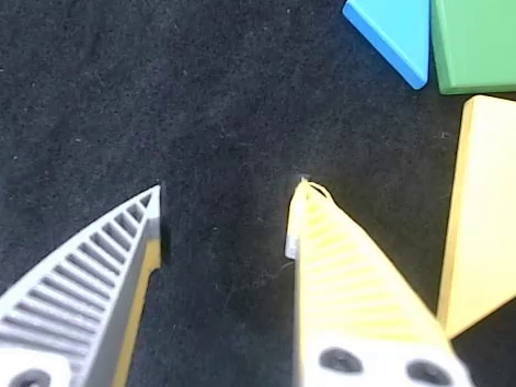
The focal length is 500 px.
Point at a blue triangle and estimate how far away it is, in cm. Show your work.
Pixel: (394, 16)
Edge pixels: (343, 14), (429, 16)
Span in pixels = sqrt((429 - 343)^2 + (16 - 14)^2) = 86 px
True span ≈ 2.4 cm
Distance = focal length * true span / span in pixels = 500 * 2.4 / 86 = 14.0 cm
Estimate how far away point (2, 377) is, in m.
0.070
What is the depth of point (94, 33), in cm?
16.2
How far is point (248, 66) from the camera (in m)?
0.155
